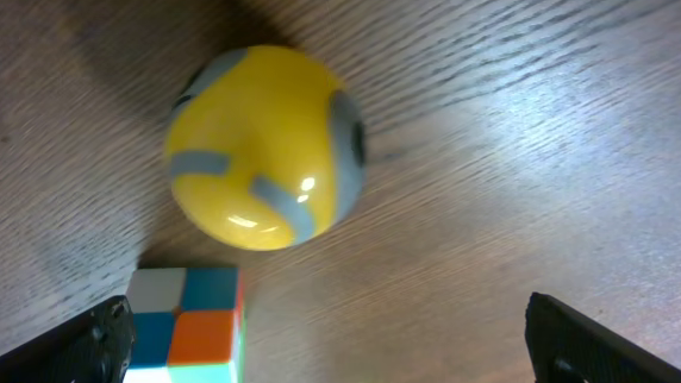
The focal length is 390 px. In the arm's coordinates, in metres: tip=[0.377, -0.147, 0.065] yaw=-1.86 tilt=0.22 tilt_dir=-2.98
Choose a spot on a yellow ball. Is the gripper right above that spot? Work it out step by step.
Yellow ball: pixel (264, 145)
Spot straight below the gripper: (303, 156)
Error right in the image: about -0.011 m
Error up in the image: about 0.037 m
Image right, in the arm's axes = (cos(yaw), sin(yaw)) = (cos(-1.86), sin(-1.86)) = (-0.285, -0.958)
Image up, in the arm's axes = (-sin(yaw), cos(yaw)) = (0.958, -0.285)
Move = error right * image right + error up * image up = -0.011 * (-0.285, -0.958) + 0.037 * (0.958, -0.285) = (0.039, 0.000) m
New position = tip + move = (0.377, -0.147) + (0.039, 0.000) = (0.416, -0.147) m
Length of the move = sqrt(0.039^2 + 0.000^2) = 0.039 m
Lined up (within 0.02 m)? 0.039 >= 0.02, so no
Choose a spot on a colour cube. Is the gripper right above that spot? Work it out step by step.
Colour cube: pixel (185, 300)
Spot straight below the gripper: (303, 156)
Error right in the image: about -0.056 m
Error up in the image: about -0.062 m
Image right, in the arm's axes = (cos(yaw), sin(yaw)) = (cos(-1.86), sin(-1.86)) = (-0.285, -0.958)
Image up, in the arm's axes = (-sin(yaw), cos(yaw)) = (0.958, -0.285)
Move = error right * image right + error up * image up = -0.056 * (-0.285, -0.958) + (-0.062) * (0.958, -0.285) = (-0.043, 0.071) m
New position = tip + move = (0.377, -0.147) + (-0.043, 0.071) = (0.334, -0.076) m
Length of the move = sqrt((-0.043)^2 + 0.071^2) = 0.083 m
Lined up (within 0.02 m)? 0.083 >= 0.02, so no
